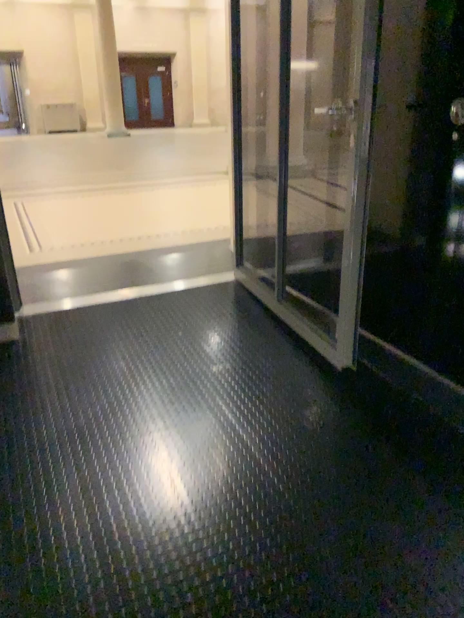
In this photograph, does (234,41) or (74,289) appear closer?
(234,41)

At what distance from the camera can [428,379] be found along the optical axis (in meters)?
2.09

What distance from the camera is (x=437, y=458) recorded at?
70.9 inches

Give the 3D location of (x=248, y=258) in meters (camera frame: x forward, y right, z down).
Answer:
(3.19, 0.11, -0.27)

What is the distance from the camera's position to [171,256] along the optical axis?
3.77 m

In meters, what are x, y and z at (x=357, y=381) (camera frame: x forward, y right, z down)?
(2.25, 0.56, 0.35)

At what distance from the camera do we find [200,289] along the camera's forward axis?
3.29 metres

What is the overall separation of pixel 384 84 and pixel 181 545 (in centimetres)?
174

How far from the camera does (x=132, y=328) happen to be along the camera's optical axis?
2771mm

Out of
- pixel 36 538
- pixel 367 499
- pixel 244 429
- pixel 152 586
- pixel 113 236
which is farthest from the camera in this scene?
pixel 113 236

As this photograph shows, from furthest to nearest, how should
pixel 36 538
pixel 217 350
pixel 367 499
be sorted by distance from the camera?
1. pixel 217 350
2. pixel 367 499
3. pixel 36 538

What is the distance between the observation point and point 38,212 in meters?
4.52

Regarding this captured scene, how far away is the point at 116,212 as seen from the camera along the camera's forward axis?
15.3 ft

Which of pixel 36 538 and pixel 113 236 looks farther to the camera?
pixel 113 236

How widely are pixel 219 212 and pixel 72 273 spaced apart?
64.6 inches

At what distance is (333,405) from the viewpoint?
2.11 m

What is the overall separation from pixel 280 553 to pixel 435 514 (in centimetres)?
51

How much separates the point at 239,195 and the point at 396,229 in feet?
4.29

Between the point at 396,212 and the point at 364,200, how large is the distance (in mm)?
170

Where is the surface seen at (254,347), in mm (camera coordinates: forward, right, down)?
(2545, 113, 225)

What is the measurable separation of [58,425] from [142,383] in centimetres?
41

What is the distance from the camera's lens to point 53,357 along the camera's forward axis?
97.0 inches

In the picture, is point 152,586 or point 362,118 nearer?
point 152,586
